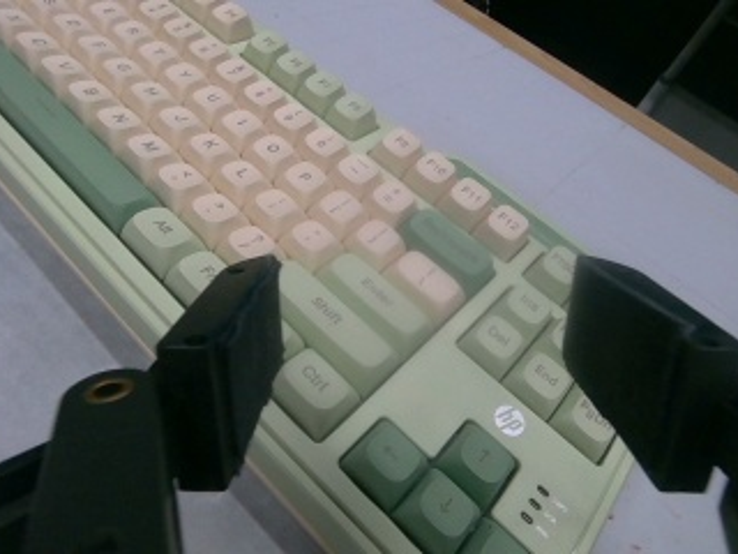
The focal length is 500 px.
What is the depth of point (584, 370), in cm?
9.5
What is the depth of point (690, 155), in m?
0.412
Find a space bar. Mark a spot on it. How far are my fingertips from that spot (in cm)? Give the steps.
Where the fingertips would meet: pixel (423, 306), depth ≈ 11.2 cm
Space bar: pixel (104, 183), depth ≈ 16.6 cm
Forward = object depth − fingertip depth = 16.6 − 11.2 = 5.4 cm
Right of the fingertips ≈ -10.2 cm
Down from the fingertips ≈ -3.8 cm
Total distance = √(forward² + right² + down²) = √(5.4² + (-10.2)² + (-3.8)²) = 12.2 cm
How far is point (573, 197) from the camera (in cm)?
30.0
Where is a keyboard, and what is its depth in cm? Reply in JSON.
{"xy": [192, 155], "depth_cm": 18.7}
